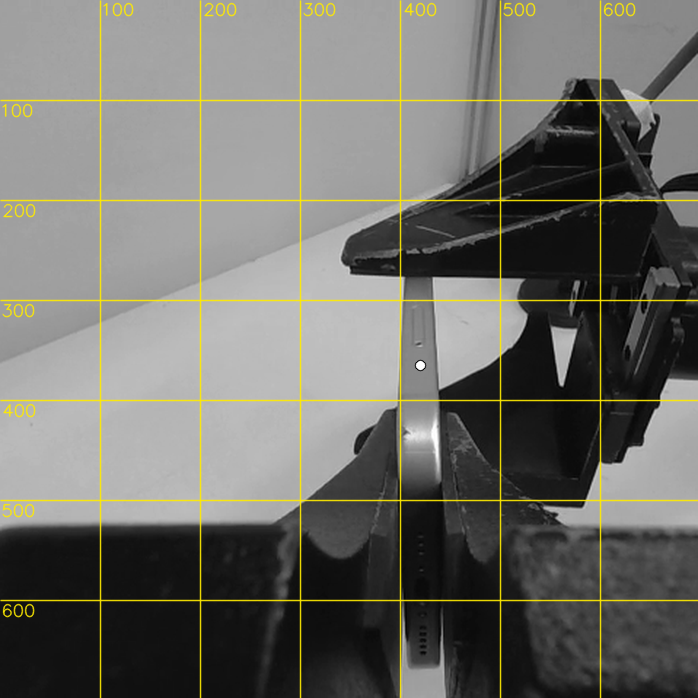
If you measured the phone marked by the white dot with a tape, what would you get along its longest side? 0.092 m
